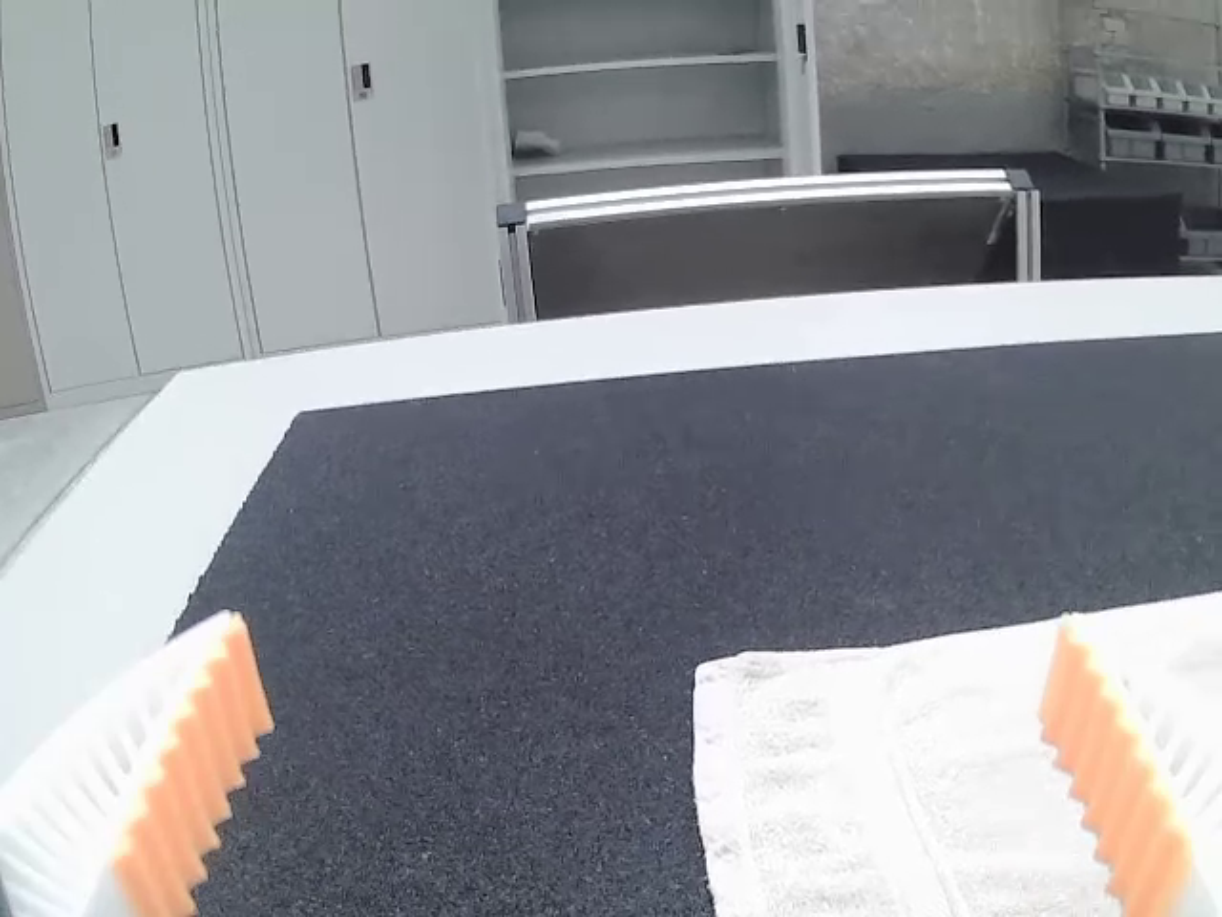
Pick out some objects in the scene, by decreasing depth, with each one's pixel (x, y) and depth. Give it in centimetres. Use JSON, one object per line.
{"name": "gray storage bin", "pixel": [1179, 148], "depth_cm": 353.5}
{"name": "white metal cabinet", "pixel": [600, 96], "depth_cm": 352.2}
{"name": "gray storage bin", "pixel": [1138, 142], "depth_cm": 352.0}
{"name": "metal shelf rack", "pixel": [1123, 107], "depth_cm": 346.0}
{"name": "gray storage bin", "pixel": [1146, 92], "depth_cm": 343.2}
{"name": "gray storage bin", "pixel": [1173, 98], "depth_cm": 343.1}
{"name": "gray storage bin", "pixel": [1117, 90], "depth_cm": 342.8}
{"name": "white metal cabinet", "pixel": [168, 243], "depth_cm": 323.9}
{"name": "white metal cabinet", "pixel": [421, 77], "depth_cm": 312.0}
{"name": "white metal cabinet", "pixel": [283, 73], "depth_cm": 304.9}
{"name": "white metal cabinet", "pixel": [52, 125], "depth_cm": 297.2}
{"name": "dark gray mat", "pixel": [482, 625], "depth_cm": 54.1}
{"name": "white towel", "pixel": [919, 780], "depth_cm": 40.6}

